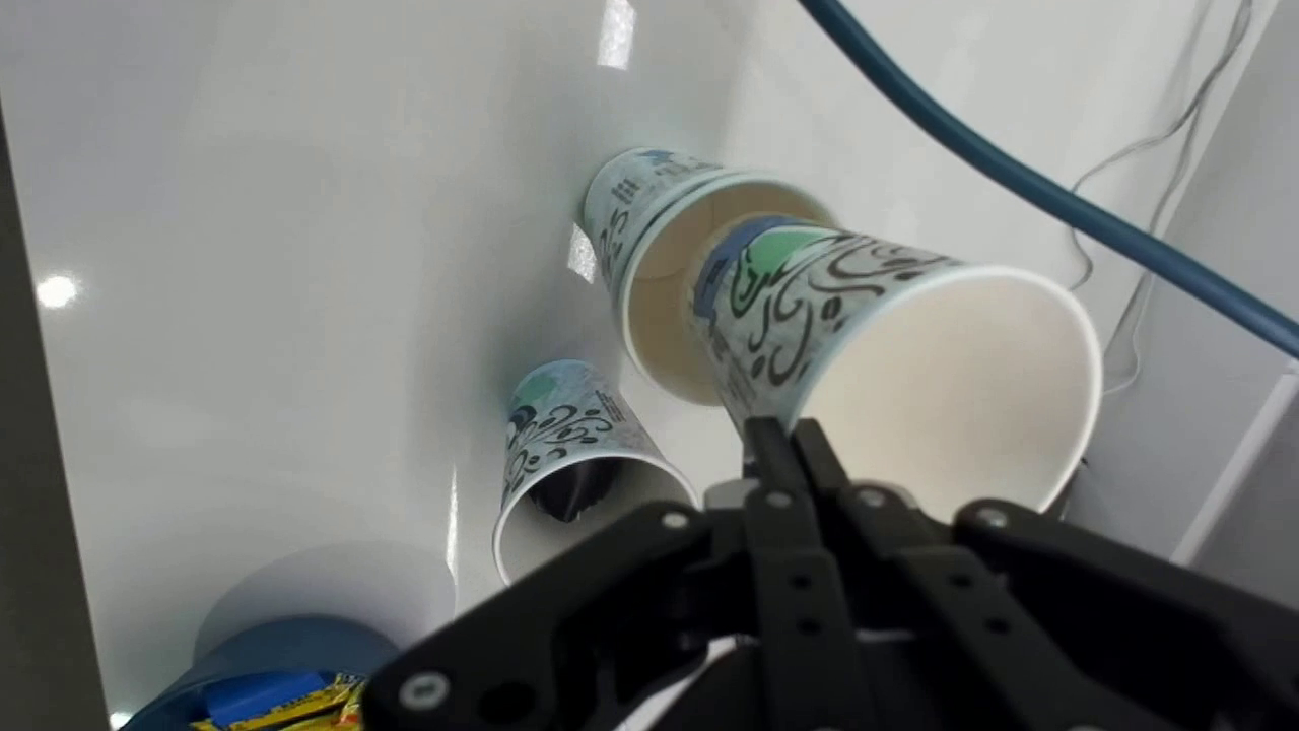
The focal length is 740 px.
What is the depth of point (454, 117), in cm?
32.6
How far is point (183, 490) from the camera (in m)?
0.38
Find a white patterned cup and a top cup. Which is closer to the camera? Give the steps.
White patterned cup: at (976, 389), depth ≈ 20.2 cm
Top cup: at (665, 199), depth ≈ 26.4 cm
Compare the depths: 20.2 < 26.4
Answer: white patterned cup
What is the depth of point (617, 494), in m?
0.37
